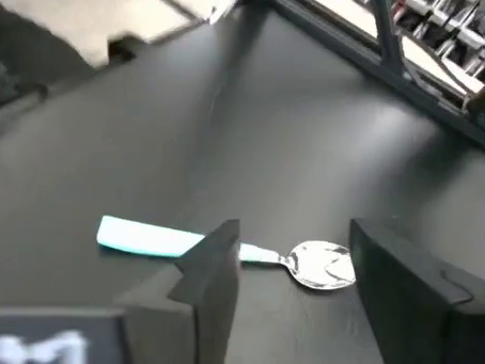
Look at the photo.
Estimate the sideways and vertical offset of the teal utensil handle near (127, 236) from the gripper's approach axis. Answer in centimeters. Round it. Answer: Left 10 centimeters, down 6 centimeters
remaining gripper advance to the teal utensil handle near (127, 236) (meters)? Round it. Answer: Approximately 0.10 meters
